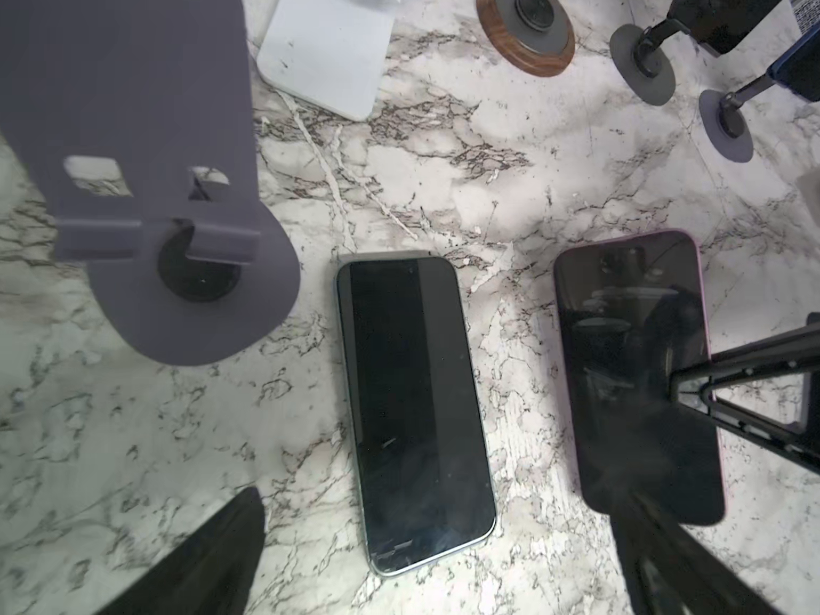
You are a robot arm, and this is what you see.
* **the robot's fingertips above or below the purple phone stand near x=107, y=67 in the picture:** below
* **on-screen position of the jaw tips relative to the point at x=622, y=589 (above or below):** above
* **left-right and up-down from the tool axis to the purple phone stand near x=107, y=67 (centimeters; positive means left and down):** +7.8, -9.7
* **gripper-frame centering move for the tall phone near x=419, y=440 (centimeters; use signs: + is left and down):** +0.7, +5.4
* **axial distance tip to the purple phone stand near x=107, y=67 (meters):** 0.040
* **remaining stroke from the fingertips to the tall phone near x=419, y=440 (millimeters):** 74
